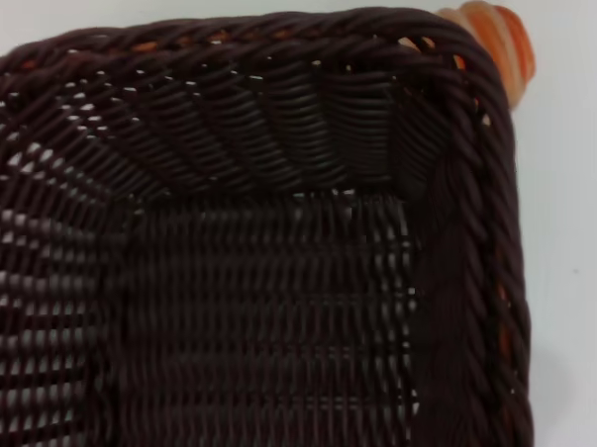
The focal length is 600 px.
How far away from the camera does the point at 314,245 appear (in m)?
0.315

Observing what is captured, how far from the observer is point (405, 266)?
1.006 feet

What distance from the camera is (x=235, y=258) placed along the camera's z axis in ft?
1.060

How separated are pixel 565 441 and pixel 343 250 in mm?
148

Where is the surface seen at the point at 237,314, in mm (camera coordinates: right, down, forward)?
(-33, 49, 319)

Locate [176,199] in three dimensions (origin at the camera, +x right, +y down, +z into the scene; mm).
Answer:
(-68, -14, 337)

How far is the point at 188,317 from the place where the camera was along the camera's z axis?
1.063 ft

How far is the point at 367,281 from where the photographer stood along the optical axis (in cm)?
31.0

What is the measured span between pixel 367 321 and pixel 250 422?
7.9cm

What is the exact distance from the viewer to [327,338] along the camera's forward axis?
30.9 centimetres

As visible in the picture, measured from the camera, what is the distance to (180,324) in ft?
1.065

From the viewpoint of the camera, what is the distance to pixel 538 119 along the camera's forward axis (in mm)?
313

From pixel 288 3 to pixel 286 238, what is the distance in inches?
5.51

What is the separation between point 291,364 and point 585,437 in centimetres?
15.3

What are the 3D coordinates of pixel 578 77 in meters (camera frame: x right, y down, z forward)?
(0.146, -0.076, 0.312)

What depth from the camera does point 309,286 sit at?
0.314 meters

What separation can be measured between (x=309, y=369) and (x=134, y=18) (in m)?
0.231

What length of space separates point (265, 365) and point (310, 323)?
32 millimetres
